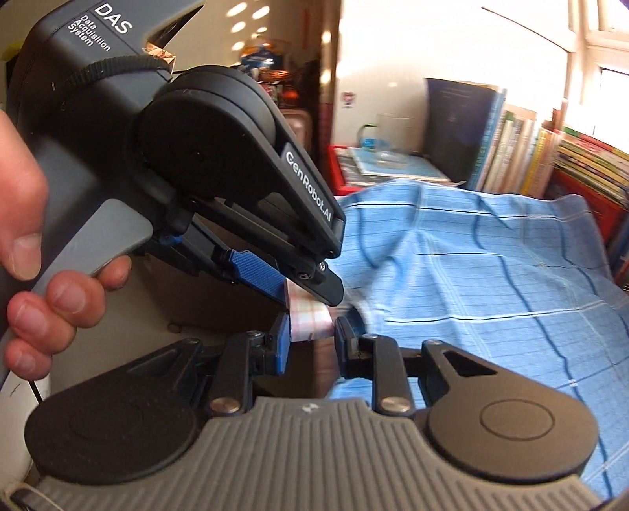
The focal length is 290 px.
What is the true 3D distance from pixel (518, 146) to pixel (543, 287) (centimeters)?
About 33.7 centimetres
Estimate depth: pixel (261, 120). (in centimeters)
About 7.5 centimetres
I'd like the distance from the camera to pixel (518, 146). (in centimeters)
About 47.9 centimetres
